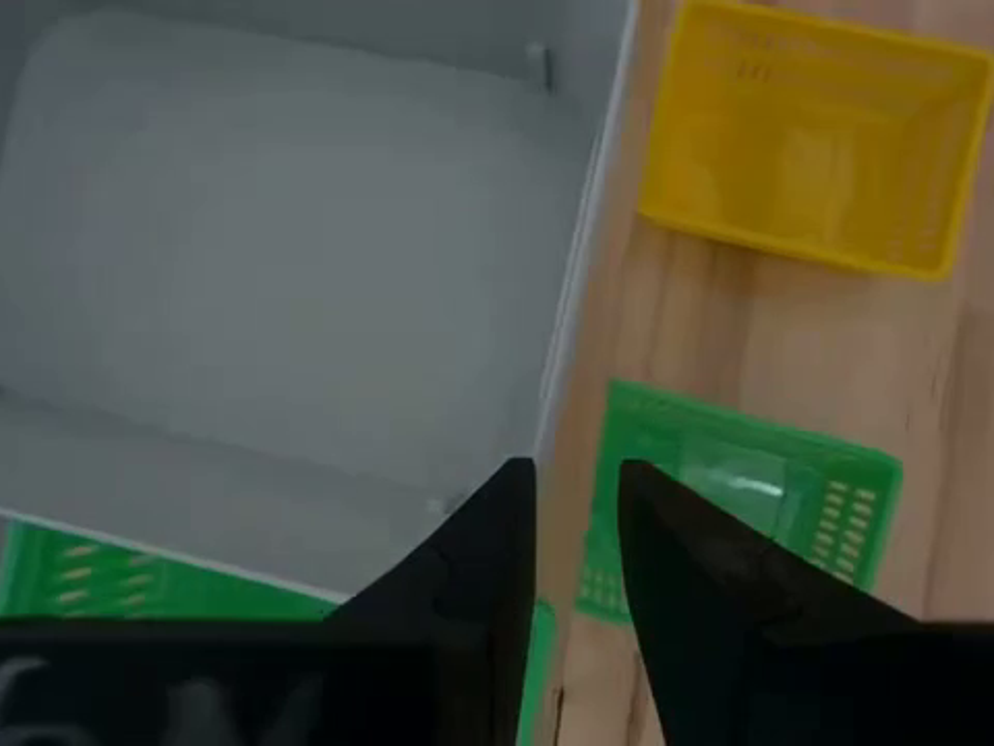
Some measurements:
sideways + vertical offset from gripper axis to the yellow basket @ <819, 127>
right: 5.9 inches; up: 2.4 inches
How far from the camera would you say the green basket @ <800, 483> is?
14.1 inches
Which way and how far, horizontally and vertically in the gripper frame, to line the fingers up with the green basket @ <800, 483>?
right: 5.3 inches; down: 4.7 inches
